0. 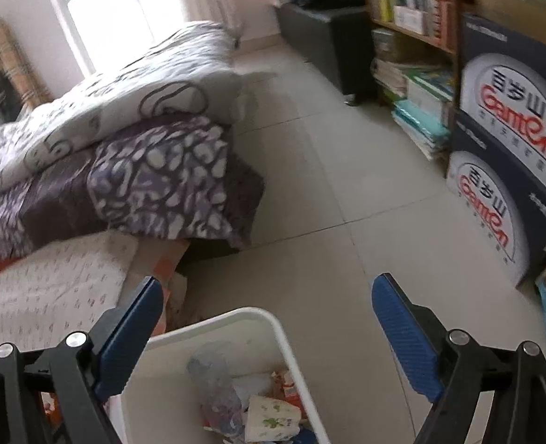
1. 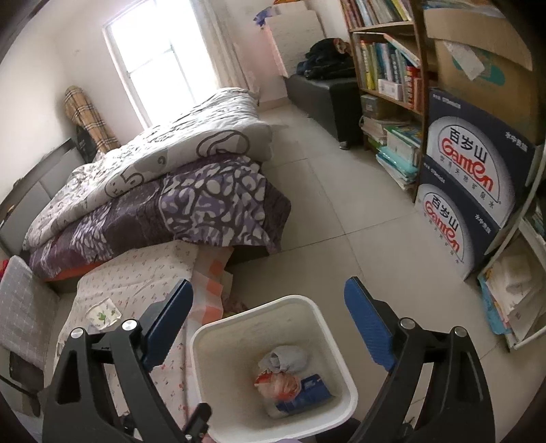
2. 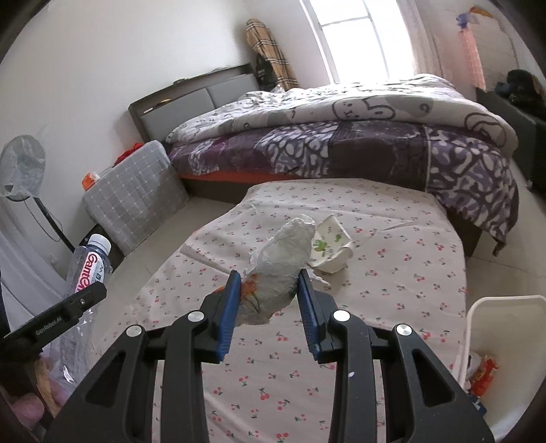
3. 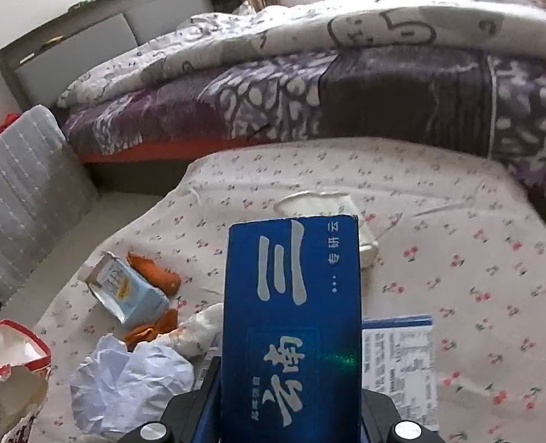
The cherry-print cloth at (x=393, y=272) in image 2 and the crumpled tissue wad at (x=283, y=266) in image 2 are 24.6 cm apart.
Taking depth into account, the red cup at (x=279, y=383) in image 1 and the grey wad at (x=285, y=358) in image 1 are 6.7 cm apart.
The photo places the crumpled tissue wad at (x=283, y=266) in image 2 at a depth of 11.3 cm.
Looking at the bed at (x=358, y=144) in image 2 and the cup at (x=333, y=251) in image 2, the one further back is the bed.
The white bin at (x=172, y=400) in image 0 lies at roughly 37.9 cm from the camera.
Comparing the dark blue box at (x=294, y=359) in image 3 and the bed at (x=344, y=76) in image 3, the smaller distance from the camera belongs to the dark blue box.
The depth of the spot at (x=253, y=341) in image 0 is 36.8 cm.
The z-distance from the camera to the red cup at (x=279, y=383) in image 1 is 37.8 cm.
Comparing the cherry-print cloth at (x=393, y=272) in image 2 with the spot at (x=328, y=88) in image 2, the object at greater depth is the spot at (x=328, y=88) in image 2.
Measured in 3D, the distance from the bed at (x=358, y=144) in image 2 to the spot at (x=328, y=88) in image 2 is 116.1 cm.
